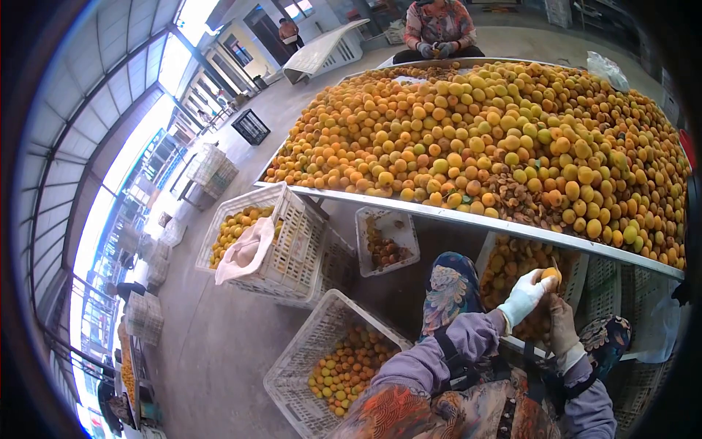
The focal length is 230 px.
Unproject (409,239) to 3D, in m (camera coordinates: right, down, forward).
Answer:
(0.220, 0.068, 1.006)

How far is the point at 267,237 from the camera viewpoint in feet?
2.047

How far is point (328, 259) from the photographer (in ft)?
3.001

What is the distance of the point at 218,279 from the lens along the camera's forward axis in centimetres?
53.0

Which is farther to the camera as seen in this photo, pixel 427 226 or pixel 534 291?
pixel 427 226

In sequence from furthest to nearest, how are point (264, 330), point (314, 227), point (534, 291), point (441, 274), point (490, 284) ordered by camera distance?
point (264, 330) > point (314, 227) > point (490, 284) > point (441, 274) > point (534, 291)

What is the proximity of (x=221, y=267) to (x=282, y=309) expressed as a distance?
26.24 inches

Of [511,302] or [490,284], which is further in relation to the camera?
[490,284]

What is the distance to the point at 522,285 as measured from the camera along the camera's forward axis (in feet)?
1.068

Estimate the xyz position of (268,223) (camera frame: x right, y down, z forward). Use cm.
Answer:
(-28.7, -0.3, 66.0)

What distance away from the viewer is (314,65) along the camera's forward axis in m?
2.786

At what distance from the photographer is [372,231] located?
111.5 centimetres

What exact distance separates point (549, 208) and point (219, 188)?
304.3 cm

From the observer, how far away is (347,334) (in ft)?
2.919

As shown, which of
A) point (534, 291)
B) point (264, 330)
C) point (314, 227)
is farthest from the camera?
point (264, 330)

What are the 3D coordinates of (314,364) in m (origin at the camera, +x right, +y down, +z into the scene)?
(-0.205, 0.616, 0.837)

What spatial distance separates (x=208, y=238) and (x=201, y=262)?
12.2 cm

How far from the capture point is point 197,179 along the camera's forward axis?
216.8cm

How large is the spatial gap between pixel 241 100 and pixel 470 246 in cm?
813.7

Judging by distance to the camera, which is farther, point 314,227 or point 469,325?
point 314,227

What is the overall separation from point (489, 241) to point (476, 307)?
10.88 inches

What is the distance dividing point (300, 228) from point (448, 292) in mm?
562

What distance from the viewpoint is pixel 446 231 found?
0.850 m
